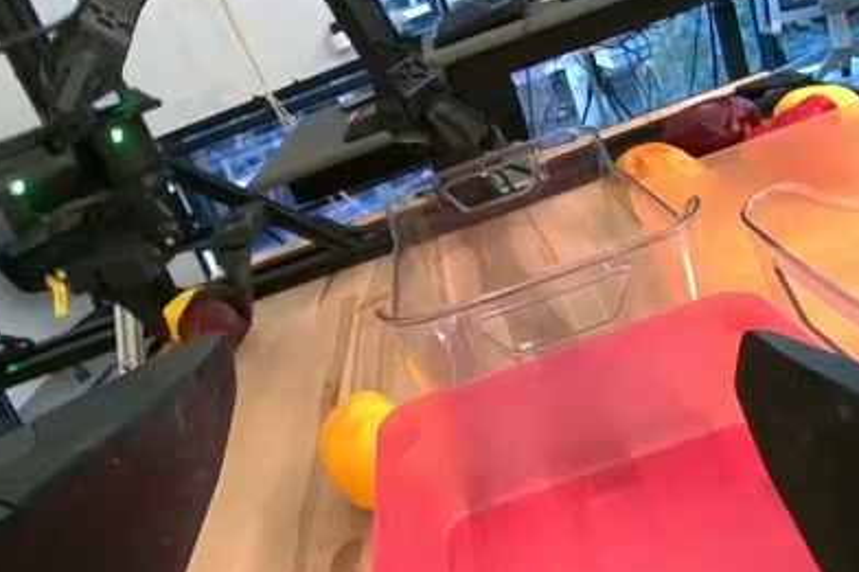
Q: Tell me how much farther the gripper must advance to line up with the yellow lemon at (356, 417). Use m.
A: 0.23
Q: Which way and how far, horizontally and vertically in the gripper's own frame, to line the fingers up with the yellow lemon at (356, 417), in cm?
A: left by 5 and down by 17
